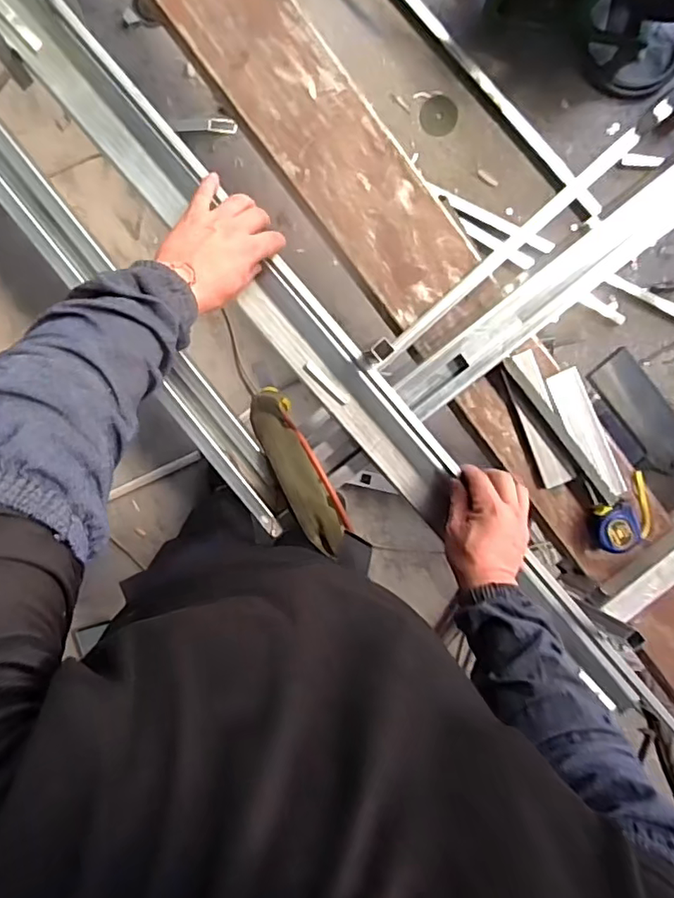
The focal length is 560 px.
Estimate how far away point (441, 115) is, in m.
1.420
